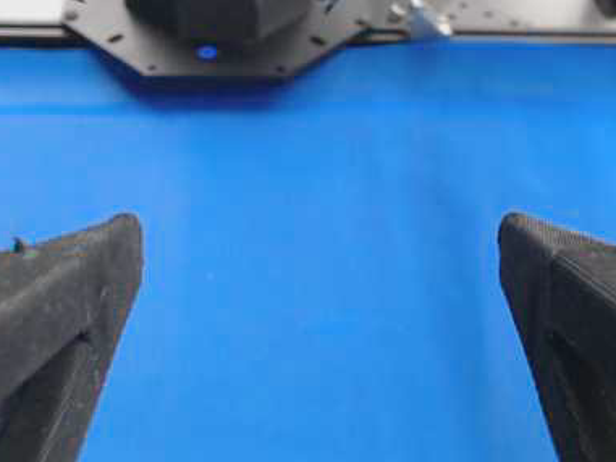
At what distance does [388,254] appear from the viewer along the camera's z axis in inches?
21.54

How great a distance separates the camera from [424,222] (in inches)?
22.27

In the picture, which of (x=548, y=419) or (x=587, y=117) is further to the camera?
(x=587, y=117)

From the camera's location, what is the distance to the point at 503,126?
62.6cm

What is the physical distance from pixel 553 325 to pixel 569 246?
1.1cm

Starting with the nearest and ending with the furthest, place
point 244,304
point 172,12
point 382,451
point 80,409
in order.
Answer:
1. point 80,409
2. point 382,451
3. point 244,304
4. point 172,12

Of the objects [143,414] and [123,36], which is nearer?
[143,414]

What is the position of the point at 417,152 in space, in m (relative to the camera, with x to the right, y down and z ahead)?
(0.065, -0.046, 0.605)

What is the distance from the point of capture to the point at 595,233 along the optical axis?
1.856 feet

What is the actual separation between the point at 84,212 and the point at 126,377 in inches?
4.46

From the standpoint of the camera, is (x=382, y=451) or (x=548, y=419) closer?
(x=548, y=419)

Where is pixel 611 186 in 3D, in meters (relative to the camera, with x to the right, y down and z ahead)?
(0.175, -0.026, 0.594)

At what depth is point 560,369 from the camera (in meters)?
0.140

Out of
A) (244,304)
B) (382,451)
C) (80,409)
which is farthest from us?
(244,304)

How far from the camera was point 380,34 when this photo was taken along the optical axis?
2.171ft

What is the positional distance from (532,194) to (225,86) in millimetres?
194

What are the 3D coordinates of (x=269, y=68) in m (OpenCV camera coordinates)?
(-0.023, -0.098, 0.617)

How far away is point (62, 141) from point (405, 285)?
0.712ft

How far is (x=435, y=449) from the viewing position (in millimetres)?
464

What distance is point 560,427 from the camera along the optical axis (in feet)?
0.454

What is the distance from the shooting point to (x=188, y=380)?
0.484 meters

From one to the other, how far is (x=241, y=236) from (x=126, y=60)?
0.143 m

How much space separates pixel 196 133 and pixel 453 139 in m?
0.153
